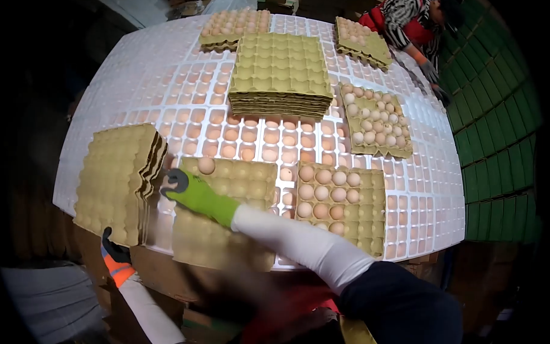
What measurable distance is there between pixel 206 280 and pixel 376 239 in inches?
45.32

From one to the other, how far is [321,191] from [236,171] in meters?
0.23

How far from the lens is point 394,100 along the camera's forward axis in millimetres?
618

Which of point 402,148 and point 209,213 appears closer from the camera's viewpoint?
point 209,213

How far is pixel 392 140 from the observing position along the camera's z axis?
555 mm

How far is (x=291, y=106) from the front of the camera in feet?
1.67

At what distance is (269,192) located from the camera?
0.50 m

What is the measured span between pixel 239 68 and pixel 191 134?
0.866ft

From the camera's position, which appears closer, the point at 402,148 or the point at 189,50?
the point at 402,148

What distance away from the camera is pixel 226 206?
32.3 cm

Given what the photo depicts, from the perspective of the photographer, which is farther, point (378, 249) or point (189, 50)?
point (189, 50)

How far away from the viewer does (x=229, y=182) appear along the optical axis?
1.567 ft

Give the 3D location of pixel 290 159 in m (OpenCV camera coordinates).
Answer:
(0.049, -0.041, 0.592)

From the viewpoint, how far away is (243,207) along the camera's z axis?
314 mm

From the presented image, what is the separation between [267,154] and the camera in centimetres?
56.9

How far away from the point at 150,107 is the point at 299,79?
1.791 feet

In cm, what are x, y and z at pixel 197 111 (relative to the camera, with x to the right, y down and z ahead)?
(-26.2, -20.7, 56.9)

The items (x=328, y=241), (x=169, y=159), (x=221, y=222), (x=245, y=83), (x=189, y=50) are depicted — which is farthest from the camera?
(x=189, y=50)

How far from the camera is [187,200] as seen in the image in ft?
1.01

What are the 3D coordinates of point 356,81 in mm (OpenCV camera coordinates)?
(347, -378, 662)

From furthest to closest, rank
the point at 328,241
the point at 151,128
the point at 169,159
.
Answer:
1. the point at 169,159
2. the point at 151,128
3. the point at 328,241

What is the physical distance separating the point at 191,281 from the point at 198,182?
118.5cm

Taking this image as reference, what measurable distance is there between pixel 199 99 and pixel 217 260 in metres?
0.53
